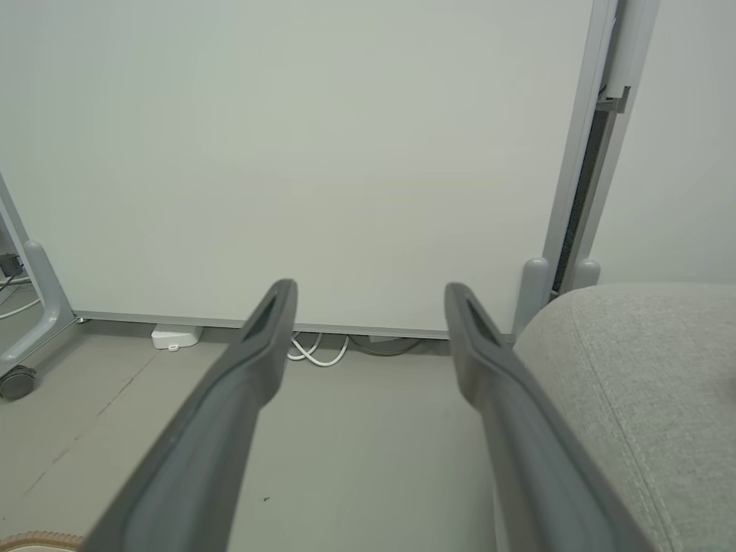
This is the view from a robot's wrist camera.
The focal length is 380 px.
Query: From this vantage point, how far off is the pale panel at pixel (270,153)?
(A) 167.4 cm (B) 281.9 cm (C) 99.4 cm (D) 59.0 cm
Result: D
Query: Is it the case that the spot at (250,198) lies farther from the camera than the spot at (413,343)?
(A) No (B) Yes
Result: A
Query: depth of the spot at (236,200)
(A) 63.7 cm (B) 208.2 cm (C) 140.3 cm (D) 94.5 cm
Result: A
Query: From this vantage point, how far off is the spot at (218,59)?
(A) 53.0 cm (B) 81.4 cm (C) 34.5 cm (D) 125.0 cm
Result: A
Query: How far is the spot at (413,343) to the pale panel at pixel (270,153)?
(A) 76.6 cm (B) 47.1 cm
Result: B
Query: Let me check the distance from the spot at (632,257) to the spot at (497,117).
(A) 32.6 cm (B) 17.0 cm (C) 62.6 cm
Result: A
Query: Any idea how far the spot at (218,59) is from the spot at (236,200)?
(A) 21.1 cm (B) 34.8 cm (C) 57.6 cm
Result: A
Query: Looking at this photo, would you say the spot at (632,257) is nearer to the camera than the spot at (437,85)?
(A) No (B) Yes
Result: A
